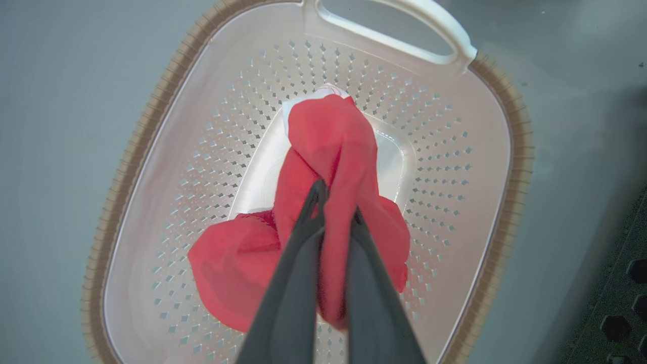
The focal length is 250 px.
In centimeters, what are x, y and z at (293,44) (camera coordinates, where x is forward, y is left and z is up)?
(18.7, 2.3, 9.9)

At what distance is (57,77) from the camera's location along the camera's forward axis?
296 millimetres

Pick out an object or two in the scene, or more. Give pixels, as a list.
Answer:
- cream perforated basket (454, 151)
- red garment (328, 136)

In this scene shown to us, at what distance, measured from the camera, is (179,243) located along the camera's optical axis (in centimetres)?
20.9

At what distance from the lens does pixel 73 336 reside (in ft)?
0.933

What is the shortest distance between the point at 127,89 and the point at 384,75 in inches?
12.12

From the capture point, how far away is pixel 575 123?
11.04 inches

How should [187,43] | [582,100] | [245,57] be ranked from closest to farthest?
[187,43]
[245,57]
[582,100]

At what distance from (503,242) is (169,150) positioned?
9.22 inches

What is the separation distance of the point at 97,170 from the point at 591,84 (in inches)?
24.35

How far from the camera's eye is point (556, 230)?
10.02 inches

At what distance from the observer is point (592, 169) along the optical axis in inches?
10.75

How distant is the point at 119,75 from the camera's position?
11.67 inches

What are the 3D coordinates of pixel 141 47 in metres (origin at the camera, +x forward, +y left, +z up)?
(0.299, 0.226, 0.158)

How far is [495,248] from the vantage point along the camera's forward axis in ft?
0.506

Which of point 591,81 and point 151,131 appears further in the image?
point 591,81

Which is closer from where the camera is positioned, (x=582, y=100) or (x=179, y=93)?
(x=179, y=93)

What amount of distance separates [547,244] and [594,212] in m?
0.081
